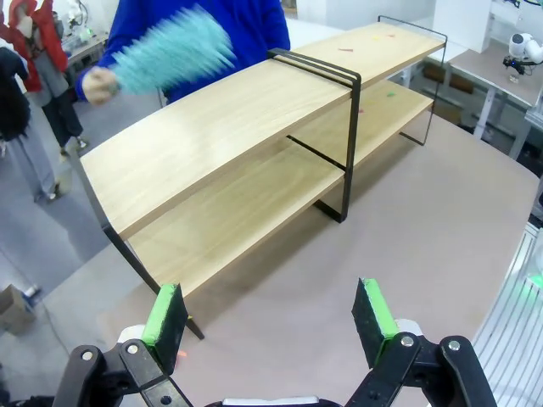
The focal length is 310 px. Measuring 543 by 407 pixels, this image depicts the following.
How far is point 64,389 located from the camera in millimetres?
65

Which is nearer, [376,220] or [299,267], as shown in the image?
[299,267]

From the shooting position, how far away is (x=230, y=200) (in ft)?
1.871

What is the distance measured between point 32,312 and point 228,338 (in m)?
1.591

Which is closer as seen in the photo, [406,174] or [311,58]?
[311,58]

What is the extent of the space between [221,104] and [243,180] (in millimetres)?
184

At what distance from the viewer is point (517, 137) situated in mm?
1370

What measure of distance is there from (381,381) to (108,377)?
0.087 meters

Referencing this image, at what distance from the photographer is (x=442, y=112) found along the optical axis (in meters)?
2.313

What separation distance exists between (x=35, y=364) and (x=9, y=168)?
2428 millimetres

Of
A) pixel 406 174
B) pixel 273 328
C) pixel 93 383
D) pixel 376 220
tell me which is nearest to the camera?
pixel 93 383

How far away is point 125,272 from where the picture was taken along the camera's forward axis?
0.781 meters

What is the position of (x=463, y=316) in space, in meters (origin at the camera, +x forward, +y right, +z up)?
(0.518, 0.395, -0.223)

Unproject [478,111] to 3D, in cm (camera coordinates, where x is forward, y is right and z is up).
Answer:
(239.6, 200.4, 93.2)

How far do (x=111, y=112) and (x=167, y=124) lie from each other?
9.644 feet

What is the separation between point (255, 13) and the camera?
0.725 meters

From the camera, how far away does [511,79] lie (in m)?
1.363

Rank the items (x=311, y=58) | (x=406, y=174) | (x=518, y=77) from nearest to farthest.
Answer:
1. (x=311, y=58)
2. (x=406, y=174)
3. (x=518, y=77)

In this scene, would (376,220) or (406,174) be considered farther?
(406,174)

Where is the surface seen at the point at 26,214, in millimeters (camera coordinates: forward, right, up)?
(1961, -2007, -57)

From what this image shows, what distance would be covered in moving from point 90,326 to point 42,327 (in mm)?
576

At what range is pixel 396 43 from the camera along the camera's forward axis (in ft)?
1.921

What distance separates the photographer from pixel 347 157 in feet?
1.853
